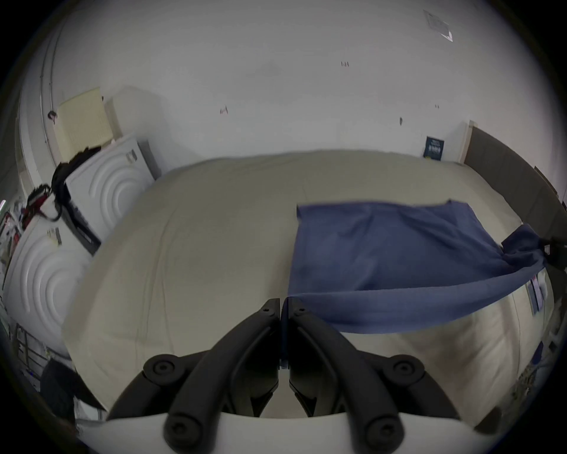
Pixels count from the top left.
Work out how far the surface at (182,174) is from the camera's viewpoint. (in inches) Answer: 25.2 inches
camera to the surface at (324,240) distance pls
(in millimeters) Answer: 311 millimeters
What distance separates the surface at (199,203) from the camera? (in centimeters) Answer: 45.8 centimeters
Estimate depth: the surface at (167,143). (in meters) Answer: 0.851 meters
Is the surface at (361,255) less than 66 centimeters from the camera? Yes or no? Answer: Yes
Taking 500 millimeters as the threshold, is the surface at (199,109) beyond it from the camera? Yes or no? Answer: Yes
